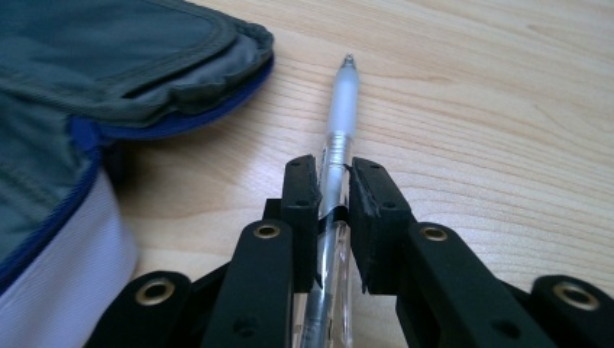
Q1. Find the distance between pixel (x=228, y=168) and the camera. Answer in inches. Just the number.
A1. 5.4

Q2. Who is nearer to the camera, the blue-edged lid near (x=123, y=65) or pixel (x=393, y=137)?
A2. blue-edged lid near (x=123, y=65)

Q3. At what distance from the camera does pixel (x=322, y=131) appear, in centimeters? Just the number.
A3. 14.7

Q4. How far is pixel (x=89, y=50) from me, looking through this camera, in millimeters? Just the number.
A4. 119

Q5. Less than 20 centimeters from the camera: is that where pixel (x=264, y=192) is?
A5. Yes.

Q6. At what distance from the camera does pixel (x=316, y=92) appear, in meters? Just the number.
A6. 0.157

